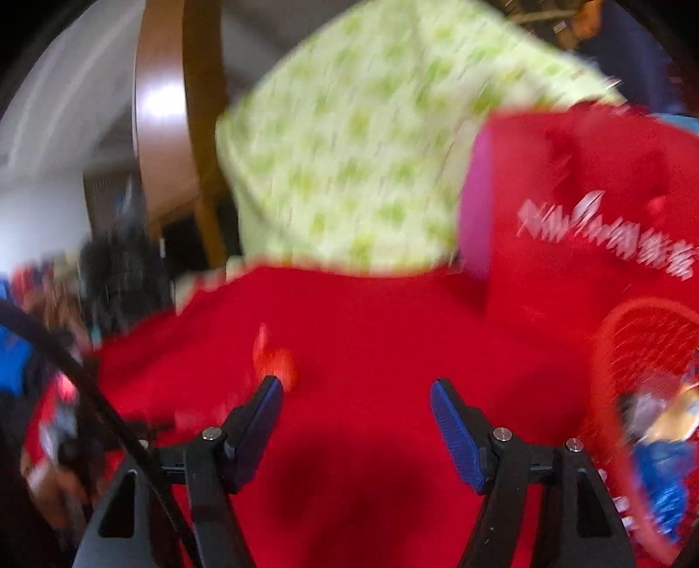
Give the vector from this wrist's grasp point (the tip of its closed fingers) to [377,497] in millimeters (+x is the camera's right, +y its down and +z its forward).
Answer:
(21, 142, 78)

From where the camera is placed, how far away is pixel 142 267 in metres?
0.771

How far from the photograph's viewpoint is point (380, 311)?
0.548 m

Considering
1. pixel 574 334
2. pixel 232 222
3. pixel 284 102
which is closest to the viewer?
pixel 574 334

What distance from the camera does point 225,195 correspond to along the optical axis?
1.043 metres

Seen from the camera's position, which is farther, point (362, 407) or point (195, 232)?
point (195, 232)

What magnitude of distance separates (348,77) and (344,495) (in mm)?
1246

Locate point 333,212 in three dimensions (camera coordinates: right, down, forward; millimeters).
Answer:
(-75, -358, 960)

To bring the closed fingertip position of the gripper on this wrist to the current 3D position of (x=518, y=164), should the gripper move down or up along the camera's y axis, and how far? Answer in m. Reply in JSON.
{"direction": "up", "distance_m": 0.230}

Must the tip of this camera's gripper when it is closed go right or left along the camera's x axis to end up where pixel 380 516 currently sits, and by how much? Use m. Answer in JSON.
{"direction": "right", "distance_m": 0.022}

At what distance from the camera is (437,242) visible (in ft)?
2.797

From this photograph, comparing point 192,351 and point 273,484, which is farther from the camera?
point 192,351

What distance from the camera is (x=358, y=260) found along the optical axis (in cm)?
88.7

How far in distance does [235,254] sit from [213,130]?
630 mm

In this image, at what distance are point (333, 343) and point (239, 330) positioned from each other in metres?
0.280

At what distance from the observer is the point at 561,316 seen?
292 mm

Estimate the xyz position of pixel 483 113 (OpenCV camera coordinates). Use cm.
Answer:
(35.0, -52.7, 52.2)

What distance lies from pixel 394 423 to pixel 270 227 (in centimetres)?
101.4

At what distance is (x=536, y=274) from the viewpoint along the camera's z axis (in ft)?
1.017

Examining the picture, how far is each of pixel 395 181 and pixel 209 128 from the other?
0.894 metres

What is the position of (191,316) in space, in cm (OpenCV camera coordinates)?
(-44.6, 2.5, 64.1)

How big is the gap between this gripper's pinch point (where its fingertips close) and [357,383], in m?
0.247

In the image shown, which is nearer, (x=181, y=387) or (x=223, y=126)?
(x=181, y=387)

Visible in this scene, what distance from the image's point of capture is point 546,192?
25.5 centimetres

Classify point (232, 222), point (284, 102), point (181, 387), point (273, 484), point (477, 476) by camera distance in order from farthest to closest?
point (232, 222) > point (284, 102) > point (181, 387) > point (273, 484) > point (477, 476)

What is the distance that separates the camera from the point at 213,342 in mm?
579

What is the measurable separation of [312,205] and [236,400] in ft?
2.604
